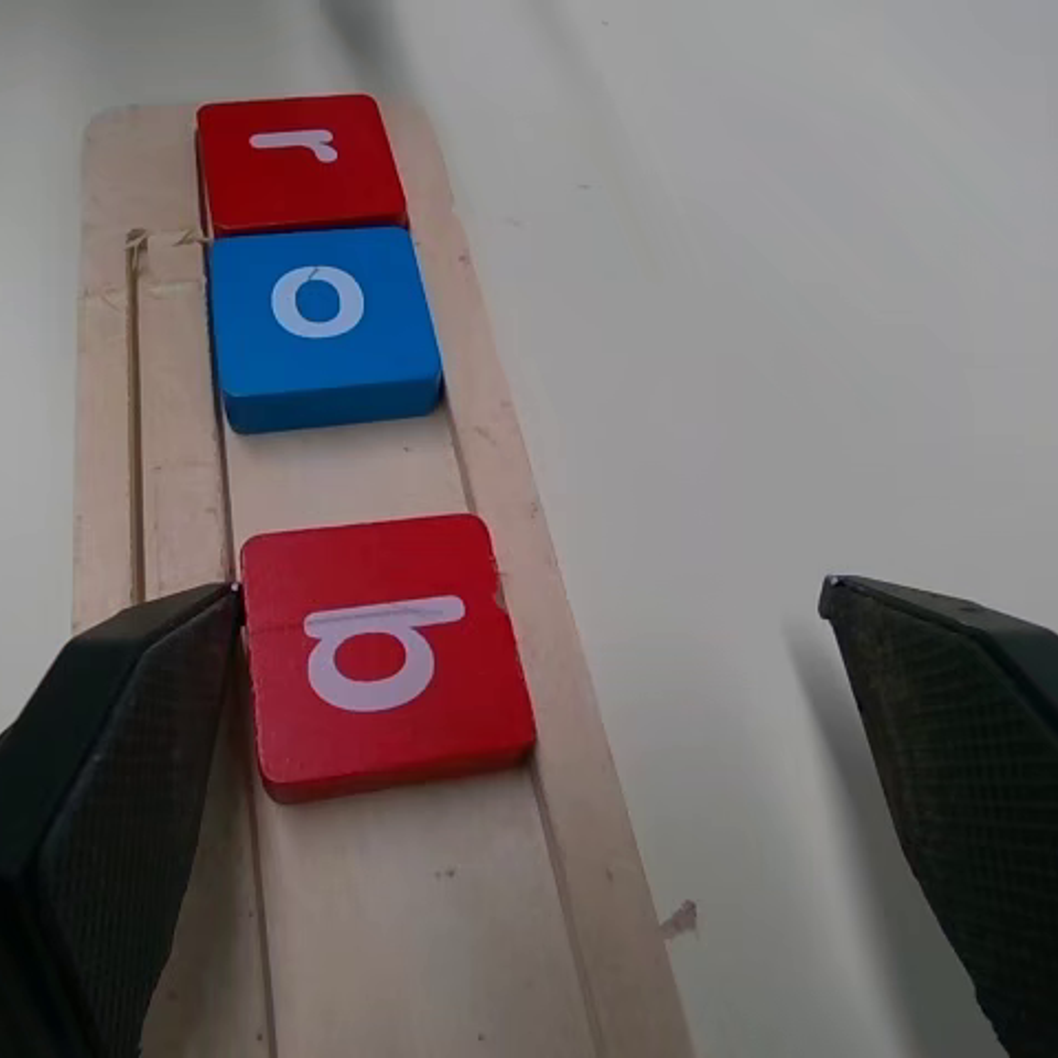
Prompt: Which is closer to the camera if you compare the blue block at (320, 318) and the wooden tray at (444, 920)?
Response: the wooden tray

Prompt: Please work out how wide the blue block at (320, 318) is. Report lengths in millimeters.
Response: approximately 32 mm

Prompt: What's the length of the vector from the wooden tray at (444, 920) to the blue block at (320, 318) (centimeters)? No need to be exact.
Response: approximately 8 cm

